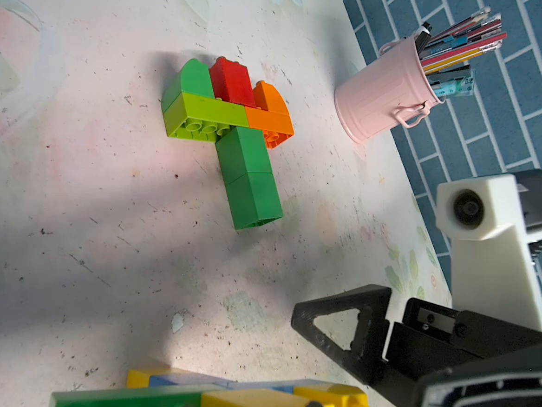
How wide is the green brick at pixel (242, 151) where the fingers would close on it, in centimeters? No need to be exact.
4 cm
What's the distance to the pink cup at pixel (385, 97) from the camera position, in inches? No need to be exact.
Depth: 17 in.
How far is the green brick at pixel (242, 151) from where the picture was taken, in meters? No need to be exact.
It's about 0.27 m away.
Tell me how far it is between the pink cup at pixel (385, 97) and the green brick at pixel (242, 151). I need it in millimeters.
Roughly 265 mm in a straight line.
